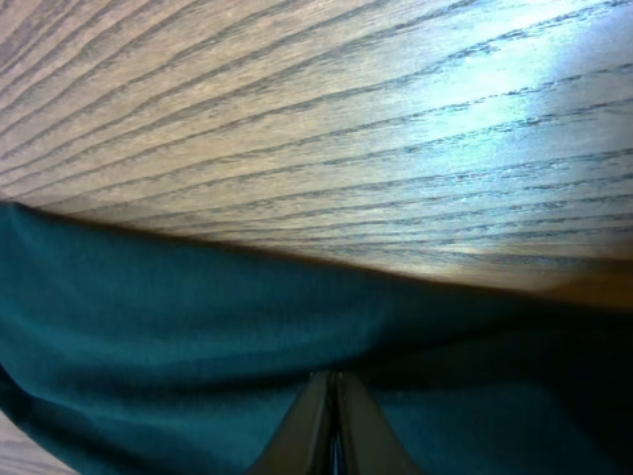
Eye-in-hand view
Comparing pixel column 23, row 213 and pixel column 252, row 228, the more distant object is pixel column 23, row 213.
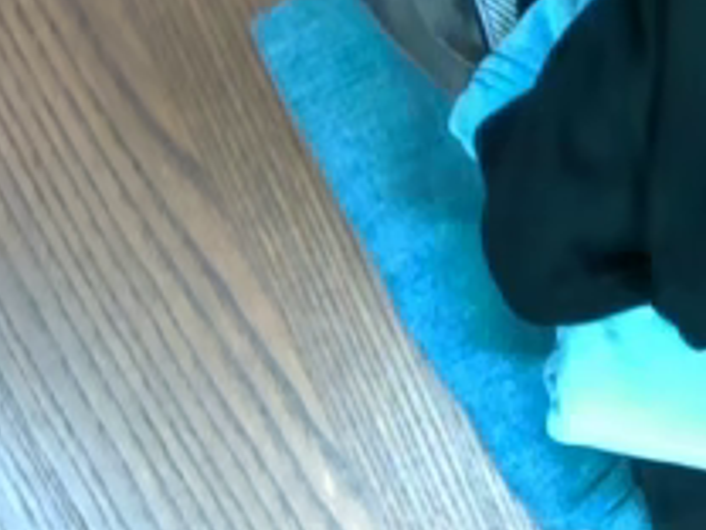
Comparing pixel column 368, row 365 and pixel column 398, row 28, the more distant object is pixel column 368, row 365.
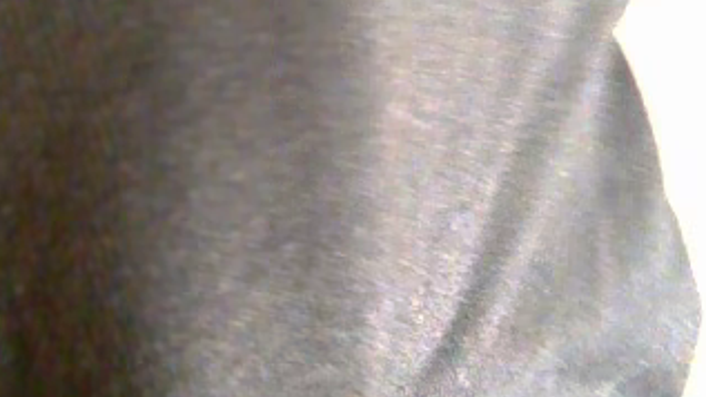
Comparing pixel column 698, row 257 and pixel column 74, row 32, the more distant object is pixel column 698, row 257.
